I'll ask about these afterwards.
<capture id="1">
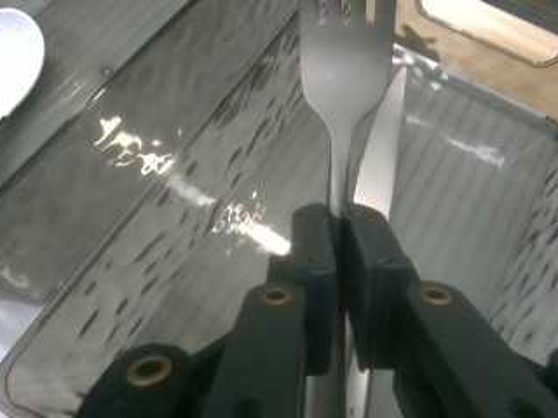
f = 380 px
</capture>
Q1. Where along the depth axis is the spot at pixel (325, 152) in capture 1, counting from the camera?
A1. About 22.5 cm.

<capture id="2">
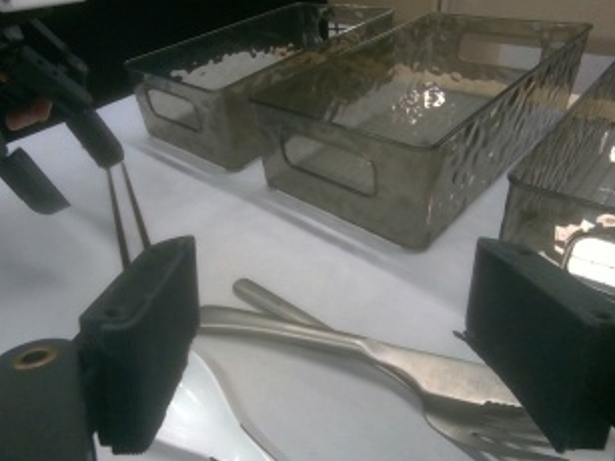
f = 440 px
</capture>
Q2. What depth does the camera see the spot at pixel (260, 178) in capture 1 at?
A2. That's 21.9 cm.

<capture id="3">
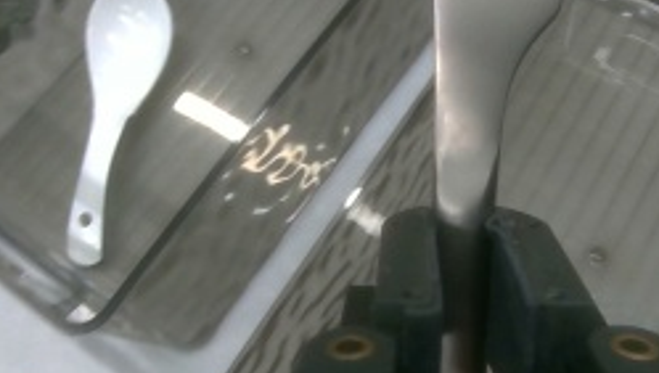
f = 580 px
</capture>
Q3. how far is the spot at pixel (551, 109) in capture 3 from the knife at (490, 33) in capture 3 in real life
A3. Best guess: 19.1 cm.

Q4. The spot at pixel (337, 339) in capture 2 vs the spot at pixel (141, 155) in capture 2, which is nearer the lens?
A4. The spot at pixel (337, 339) in capture 2 is closer to the camera.

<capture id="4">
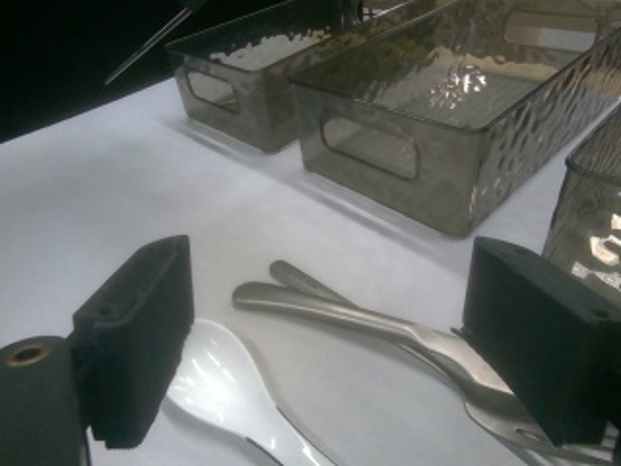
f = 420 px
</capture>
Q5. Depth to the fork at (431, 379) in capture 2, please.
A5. About 21.0 cm from the camera.

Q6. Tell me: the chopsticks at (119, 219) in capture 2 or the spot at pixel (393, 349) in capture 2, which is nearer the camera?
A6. The spot at pixel (393, 349) in capture 2, it seems.

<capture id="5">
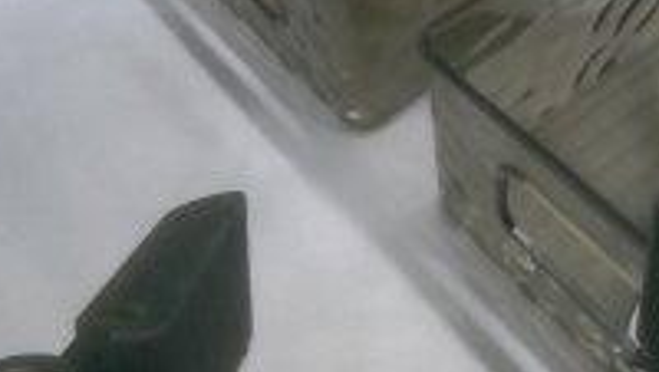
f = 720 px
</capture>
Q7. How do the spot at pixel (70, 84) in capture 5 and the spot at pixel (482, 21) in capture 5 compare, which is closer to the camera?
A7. Going with the spot at pixel (482, 21) in capture 5.

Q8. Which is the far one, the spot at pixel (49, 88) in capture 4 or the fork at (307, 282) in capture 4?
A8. That would be the spot at pixel (49, 88) in capture 4.

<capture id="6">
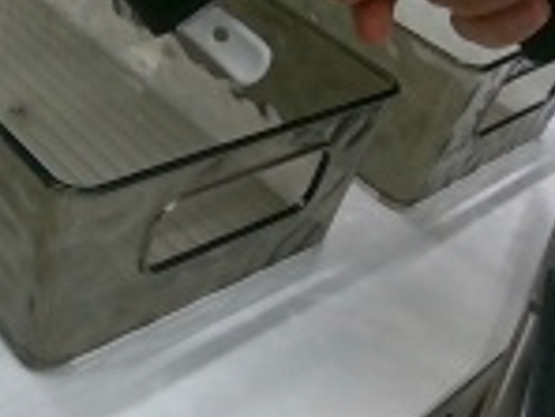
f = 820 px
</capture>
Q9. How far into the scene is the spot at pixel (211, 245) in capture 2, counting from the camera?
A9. Its depth is about 31.3 cm.

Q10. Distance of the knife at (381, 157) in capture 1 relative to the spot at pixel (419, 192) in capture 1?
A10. Somewhere around 3.0 cm.

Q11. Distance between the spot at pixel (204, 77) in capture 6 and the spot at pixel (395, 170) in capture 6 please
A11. The distance is about 9.8 cm.

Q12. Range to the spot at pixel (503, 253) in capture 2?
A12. I'd say 8.9 cm.

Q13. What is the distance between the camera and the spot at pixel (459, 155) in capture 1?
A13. About 22.2 cm from the camera.

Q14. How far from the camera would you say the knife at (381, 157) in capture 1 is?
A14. Around 22.0 cm.

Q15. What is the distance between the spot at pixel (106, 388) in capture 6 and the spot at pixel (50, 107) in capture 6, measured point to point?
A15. ~16.0 cm

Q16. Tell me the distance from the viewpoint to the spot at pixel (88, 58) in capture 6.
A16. I'd say 41.1 cm.

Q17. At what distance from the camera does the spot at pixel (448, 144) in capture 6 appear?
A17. Close to 37.0 cm.

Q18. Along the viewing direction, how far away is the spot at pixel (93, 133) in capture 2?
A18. Depth: 29.7 cm.

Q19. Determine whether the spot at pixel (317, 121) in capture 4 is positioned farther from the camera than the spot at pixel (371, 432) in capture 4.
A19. Yep

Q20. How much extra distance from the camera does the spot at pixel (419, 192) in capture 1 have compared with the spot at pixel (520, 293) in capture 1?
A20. Depth difference is 4.3 cm.

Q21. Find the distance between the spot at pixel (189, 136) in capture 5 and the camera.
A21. Roughly 27.2 cm from the viewpoint.

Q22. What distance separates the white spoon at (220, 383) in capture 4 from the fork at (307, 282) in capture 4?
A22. Approximately 7.9 cm.

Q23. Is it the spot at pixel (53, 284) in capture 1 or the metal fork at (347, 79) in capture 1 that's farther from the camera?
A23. The spot at pixel (53, 284) in capture 1 is further away.

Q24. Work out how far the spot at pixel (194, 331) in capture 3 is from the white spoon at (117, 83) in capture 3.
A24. Roughly 12.4 cm.

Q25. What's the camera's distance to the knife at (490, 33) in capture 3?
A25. Its depth is about 8.0 cm.

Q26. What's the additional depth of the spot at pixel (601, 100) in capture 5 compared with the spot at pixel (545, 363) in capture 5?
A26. by 4.4 cm

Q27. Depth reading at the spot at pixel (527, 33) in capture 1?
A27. Roughly 19.6 cm from the viewpoint.

